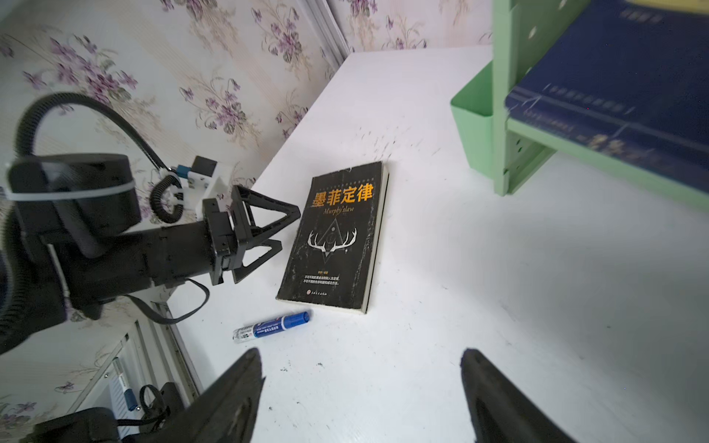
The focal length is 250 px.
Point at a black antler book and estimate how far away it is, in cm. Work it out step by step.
Pixel: (331, 262)
Opposite edges: (321, 304), (343, 169)
Size in pixels = sqrt((343 - 321)**2 + (304 - 169)**2) = 137 px
True size ~ 20.7 cm
Distance from the camera = focal length * true size / size in pixels = 250 * 20.7 / 137 = 37.8 cm
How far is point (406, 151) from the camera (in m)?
0.413
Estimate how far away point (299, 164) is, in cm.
52.9
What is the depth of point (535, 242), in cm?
26.6
